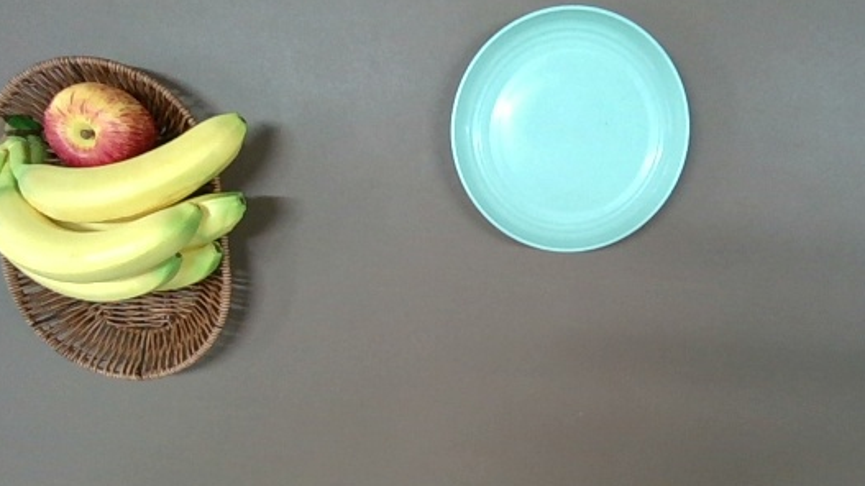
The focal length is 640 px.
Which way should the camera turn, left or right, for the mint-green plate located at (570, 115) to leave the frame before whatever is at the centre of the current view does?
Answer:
left
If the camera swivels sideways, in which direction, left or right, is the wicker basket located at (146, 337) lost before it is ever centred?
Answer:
right
